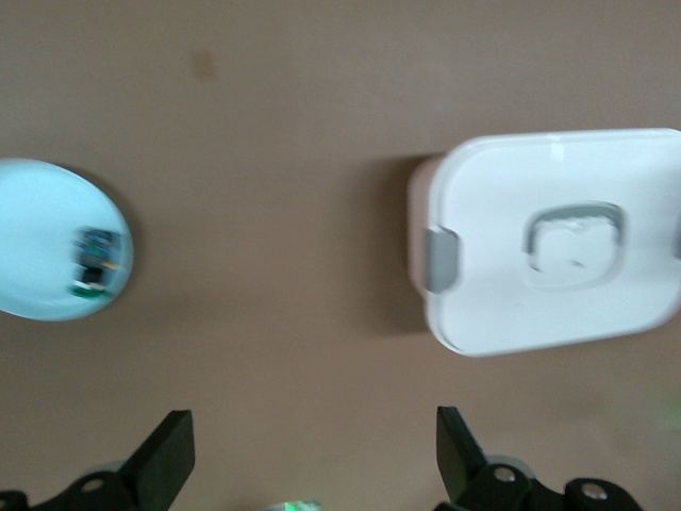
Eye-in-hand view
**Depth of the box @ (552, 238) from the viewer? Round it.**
0.44 m

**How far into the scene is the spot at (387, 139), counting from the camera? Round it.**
0.53 m

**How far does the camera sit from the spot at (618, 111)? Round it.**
0.58 m

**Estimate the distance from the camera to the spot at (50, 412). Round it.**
0.54 m

